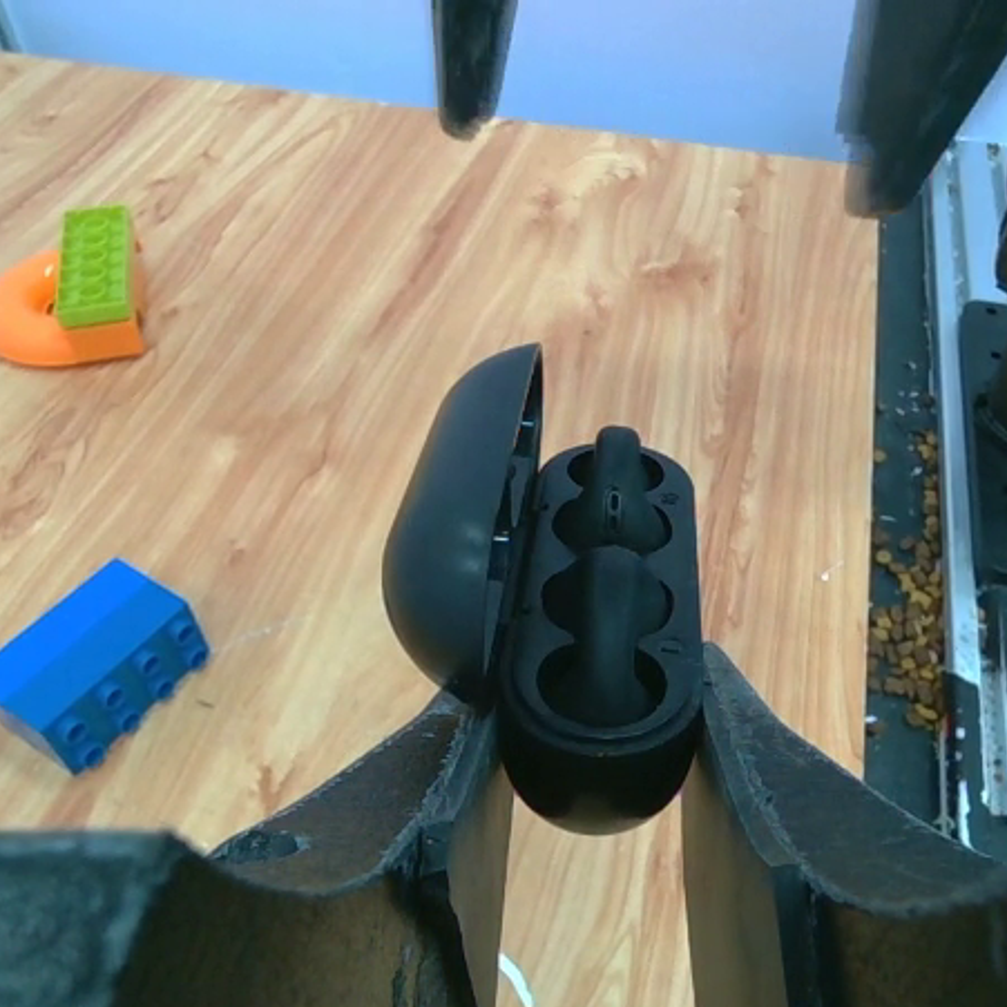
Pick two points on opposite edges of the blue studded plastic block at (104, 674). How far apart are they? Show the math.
Physical size: about 4.9 cm
Edge pixels: (48, 613), (144, 716)
Apparent size = sqrt((144 - 48)^2 + (716 - 613)^2) = 141 px
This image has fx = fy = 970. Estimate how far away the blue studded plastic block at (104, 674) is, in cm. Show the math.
Depth = focal length * physical size / apparent size = 970 * 4.9 / 141 = 33.7 cm
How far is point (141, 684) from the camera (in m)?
0.34
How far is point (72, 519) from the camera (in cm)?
41.1
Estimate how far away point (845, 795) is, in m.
0.09
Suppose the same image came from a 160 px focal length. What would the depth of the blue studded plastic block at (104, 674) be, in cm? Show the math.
Depth = focal length * physical size / apparent size = 160 * 4.9 / 141 = 5.6 cm
